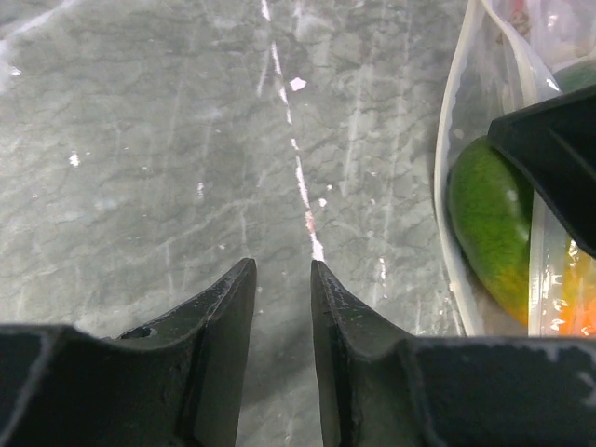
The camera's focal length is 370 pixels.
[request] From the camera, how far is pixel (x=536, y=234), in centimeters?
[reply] 16.0 centimeters
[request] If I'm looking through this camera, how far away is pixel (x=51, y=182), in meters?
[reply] 0.130 meters
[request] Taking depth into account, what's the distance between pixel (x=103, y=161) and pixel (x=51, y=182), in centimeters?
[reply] 1.9 centimeters
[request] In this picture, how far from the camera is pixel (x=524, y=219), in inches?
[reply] 6.4 inches
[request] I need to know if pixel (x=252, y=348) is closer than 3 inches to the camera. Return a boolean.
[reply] false
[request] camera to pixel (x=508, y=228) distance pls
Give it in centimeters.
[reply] 16.8 centimeters
